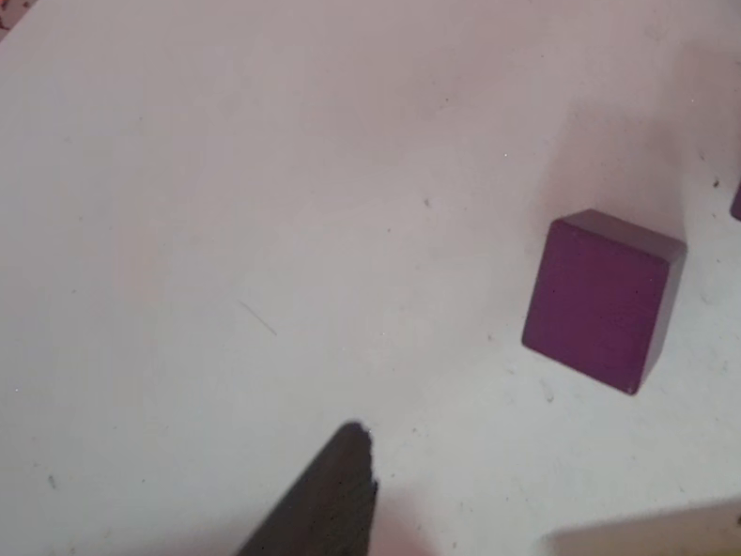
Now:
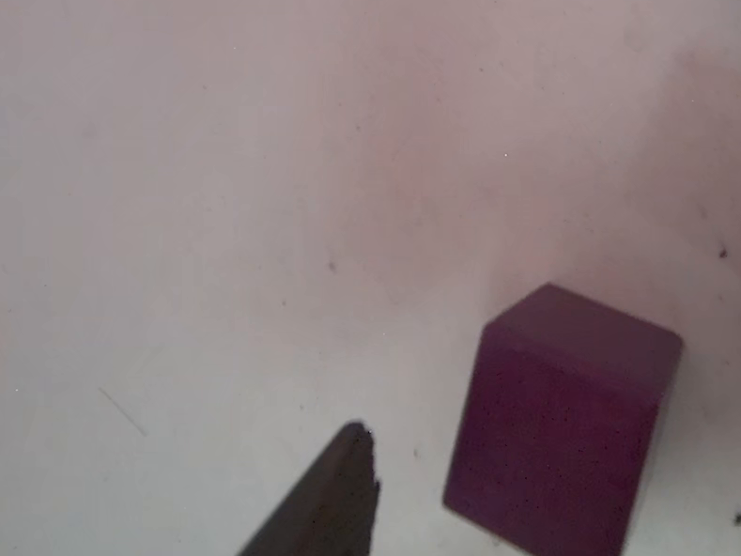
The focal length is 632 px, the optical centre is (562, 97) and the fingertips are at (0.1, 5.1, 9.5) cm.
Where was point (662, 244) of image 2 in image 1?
[673, 178]
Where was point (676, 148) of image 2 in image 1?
[683, 110]
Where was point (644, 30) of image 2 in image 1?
[661, 26]
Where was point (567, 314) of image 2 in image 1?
[606, 222]
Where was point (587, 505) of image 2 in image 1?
[619, 337]
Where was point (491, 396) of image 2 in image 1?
[552, 277]
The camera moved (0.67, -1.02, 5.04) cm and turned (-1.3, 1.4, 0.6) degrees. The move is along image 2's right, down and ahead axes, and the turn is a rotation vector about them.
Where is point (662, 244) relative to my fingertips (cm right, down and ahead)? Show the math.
Same point in image 1: (673, 178)
Lens distortion: small
Without the rotation = (673, 178) rotated by (1.3, -1.4, -0.6) degrees = (658, 162)
Shift in y = 162 - 244 = -82 px
Pixels from centre = 162 - 97 = 65 px
Depth = (focal length * move down - pixels from centre * move ahead) / shift = (632 * (-1.02) - 65 * 5.04) / (-82) = (-644.64 - 327.6) / (-82) = -972.24 / (-82) = 11.9 cm
Right of the camera ≈ 1.9 cm
Down from the camera ≈ 2.6 cm
Offset = (right, down, depth) - fingertips = (1.9, 2.6, 11.9) - (0.1, 5.1, 9.5) = (1.8, -2.5, 2.4) cm
Would closing now pinch that exact spot? no
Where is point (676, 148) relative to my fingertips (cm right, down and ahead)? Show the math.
Same point in image 1: (683, 110)
Lens distortion: small
Without the rotation = (683, 110) rotated by (1.3, -1.4, -0.6) degrees = (667, 94)
Shift in y = 94 - 148 = -54 px
Pixels from centre = 94 - 97 = -3 px
Depth = (focal length * move down - pixels from centre * move ahead) / shift = (632 * (-1.02) - (-3) * 5.04) / (-54) = (-644.64 - (-15.12)) / (-54) = -629.52 / (-54) = 11.7 cm
Right of the camera = (x - centre x) * depth / focal length = (676 - 562) * 11.7 / 632 = 2.1 cm
Down from the camera = (y - centre y) * depth / focal length = (148 - 97) * 11.7 / 632 = 0.9 cm
Offset = (right, down, depth) - fingertips = (2.1, 0.9, 11.7) - (0.1, 5.1, 9.5) = (2.0, -4.2, 2.2) cm
Would closing now pinch that exact spot? no
